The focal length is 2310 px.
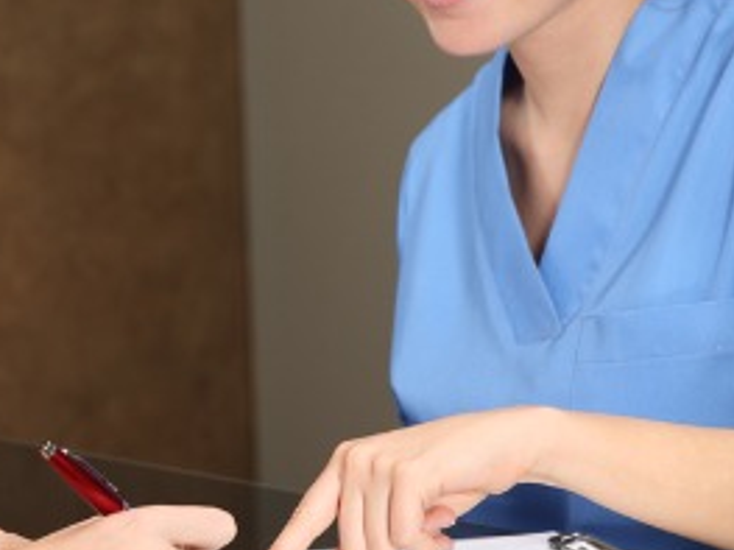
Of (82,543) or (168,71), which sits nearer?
(82,543)

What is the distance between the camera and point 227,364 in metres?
4.75

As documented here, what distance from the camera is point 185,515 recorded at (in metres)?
1.26

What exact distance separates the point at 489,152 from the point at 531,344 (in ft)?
0.69

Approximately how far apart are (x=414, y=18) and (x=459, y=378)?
92.8 inches

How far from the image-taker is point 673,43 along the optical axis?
1.86 metres

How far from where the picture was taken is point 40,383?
446 cm

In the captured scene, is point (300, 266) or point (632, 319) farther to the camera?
point (300, 266)

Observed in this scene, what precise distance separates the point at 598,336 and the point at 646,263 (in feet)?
0.22

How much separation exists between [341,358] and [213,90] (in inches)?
24.0

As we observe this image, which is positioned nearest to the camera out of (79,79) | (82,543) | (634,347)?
(82,543)

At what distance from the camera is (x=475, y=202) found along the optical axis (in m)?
1.98

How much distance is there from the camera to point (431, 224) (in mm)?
2015

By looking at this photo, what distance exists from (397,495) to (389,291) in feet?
10.1

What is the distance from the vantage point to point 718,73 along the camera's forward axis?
1.82 meters

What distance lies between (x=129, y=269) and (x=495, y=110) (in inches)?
104

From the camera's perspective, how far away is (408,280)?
6.61 ft

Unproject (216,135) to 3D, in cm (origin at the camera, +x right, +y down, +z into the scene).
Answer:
(-31, -28, 467)

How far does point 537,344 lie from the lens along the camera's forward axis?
1846mm

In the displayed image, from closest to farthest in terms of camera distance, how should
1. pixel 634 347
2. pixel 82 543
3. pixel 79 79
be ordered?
1. pixel 82 543
2. pixel 634 347
3. pixel 79 79

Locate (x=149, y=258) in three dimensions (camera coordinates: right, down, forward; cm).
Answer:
(-44, -3, 461)

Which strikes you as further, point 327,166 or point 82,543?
point 327,166

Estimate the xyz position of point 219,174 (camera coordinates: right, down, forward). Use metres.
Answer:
(-0.30, -0.20, 4.69)
